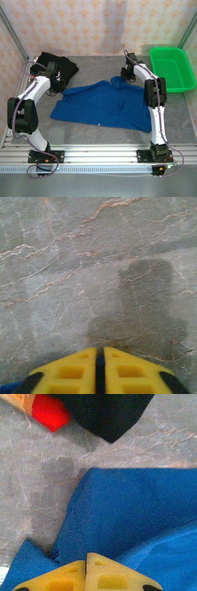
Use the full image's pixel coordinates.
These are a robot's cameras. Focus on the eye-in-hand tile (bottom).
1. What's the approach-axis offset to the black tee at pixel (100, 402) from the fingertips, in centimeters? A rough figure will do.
Estimated 5 centimeters.
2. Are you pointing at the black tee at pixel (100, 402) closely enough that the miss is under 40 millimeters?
No
